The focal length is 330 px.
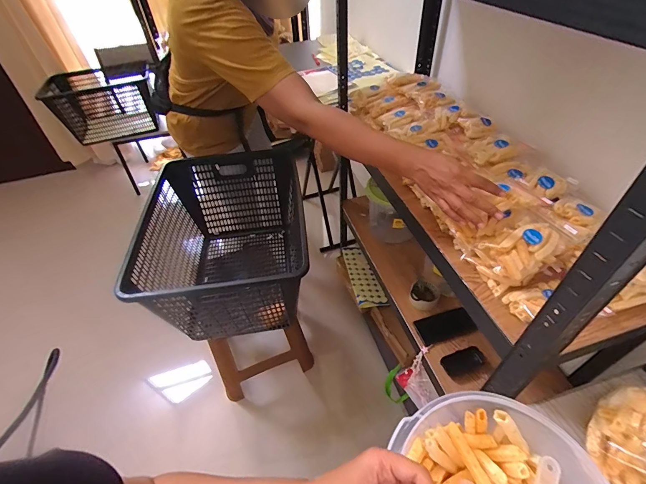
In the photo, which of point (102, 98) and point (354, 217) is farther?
point (102, 98)

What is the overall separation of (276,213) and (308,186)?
869 mm

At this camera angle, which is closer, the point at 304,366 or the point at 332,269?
the point at 304,366

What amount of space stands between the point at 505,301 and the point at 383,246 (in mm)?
655

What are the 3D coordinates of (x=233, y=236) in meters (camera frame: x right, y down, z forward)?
(-0.361, -0.021, 1.319)

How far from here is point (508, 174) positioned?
2.235 feet

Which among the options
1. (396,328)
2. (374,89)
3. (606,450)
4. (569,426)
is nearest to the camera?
(606,450)

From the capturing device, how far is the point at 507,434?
1.245ft

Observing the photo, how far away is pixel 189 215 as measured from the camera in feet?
3.98

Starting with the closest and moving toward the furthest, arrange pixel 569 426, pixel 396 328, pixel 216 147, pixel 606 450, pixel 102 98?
pixel 606 450
pixel 569 426
pixel 216 147
pixel 396 328
pixel 102 98

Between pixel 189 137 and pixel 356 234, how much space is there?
707 mm

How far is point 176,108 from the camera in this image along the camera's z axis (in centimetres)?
102.6

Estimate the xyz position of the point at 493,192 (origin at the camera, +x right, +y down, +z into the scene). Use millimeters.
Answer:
(291, -85, 560)

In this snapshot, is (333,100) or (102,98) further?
(102,98)

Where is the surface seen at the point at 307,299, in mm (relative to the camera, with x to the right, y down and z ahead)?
(-105, 387, 2193)

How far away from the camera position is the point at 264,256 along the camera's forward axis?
49.14 inches

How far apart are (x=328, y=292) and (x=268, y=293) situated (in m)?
1.36

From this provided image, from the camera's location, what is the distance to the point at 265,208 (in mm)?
1293

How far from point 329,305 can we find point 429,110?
4.832 ft

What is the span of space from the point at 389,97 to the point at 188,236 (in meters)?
0.81

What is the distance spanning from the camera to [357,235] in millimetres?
1323

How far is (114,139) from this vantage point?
209.6 centimetres

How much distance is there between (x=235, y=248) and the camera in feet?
4.30
